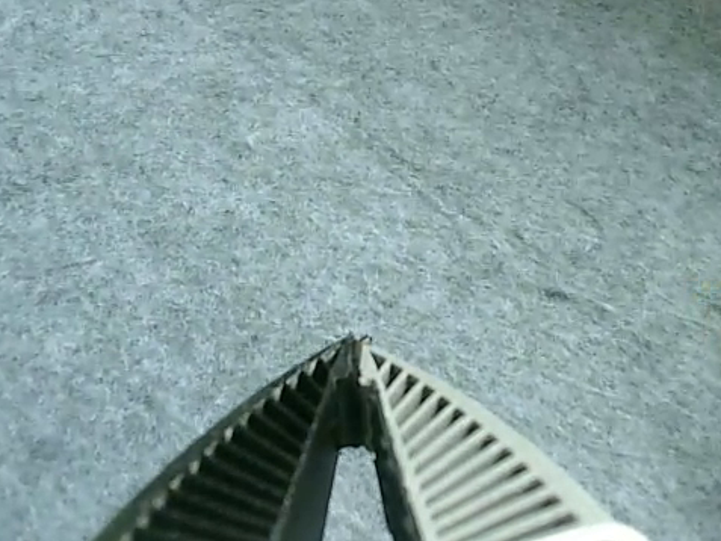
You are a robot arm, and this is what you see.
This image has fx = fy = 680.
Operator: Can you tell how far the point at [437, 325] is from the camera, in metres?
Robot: ~0.205 m
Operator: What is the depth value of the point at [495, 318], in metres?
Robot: ~0.209 m
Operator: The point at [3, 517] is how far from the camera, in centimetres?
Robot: ~16.3 cm
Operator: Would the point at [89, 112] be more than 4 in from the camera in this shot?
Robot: yes
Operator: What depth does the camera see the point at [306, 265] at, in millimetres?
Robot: ~209 mm
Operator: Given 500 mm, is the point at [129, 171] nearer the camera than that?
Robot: yes
